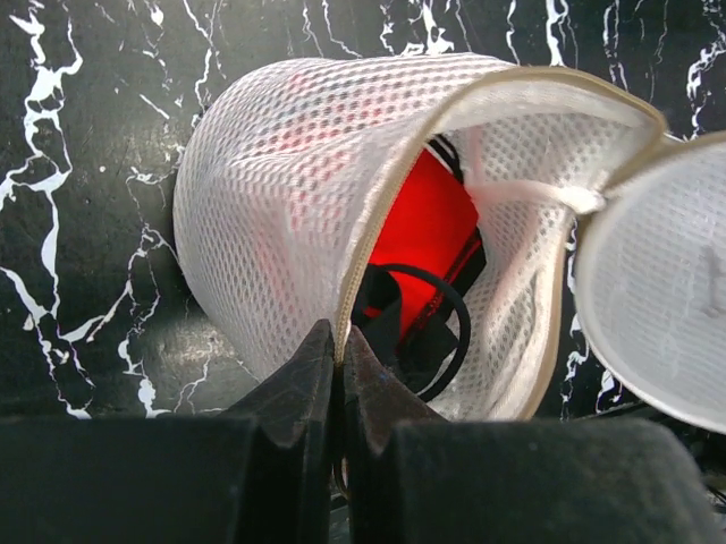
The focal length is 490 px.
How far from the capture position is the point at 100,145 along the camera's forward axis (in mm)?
236

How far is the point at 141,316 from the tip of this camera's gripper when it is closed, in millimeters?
148

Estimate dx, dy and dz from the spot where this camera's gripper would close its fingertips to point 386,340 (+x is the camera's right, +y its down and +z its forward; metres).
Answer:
(0.017, 0.009, 0.052)

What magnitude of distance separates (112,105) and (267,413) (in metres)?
0.22

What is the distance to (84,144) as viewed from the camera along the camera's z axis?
0.765 feet

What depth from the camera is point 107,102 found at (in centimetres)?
23.6

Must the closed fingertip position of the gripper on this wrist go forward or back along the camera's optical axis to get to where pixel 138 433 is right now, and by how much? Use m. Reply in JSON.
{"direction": "back", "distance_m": 0.117}

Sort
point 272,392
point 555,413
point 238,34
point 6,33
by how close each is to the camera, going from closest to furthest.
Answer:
point 272,392
point 6,33
point 238,34
point 555,413

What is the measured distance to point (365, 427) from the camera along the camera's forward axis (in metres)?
0.07

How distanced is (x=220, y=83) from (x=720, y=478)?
52.6cm

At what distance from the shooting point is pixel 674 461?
0.03 metres

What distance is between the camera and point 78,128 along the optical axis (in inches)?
9.12

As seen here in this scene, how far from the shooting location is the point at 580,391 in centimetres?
38.8

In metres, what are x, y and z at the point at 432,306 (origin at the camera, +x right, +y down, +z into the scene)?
(0.032, 0.016, 0.228)

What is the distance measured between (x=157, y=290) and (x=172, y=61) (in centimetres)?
11.8

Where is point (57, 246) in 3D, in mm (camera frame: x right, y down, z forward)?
(-149, -12, 232)

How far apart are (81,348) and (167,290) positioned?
50 mm

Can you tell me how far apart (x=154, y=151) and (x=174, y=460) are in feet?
0.81

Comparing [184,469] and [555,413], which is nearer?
[184,469]

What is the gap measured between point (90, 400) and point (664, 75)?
0.46 meters

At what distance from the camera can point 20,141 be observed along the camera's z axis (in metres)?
0.22

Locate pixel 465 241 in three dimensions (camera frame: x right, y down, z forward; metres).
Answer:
(0.047, -0.014, 0.228)

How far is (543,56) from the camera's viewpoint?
1.130ft

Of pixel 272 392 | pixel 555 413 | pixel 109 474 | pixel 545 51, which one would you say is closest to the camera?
pixel 109 474

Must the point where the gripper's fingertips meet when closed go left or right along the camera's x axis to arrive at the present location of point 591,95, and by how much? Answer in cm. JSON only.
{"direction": "right", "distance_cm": 8.1}

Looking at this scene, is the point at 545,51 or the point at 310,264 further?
the point at 545,51

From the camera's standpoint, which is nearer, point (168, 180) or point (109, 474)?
point (109, 474)
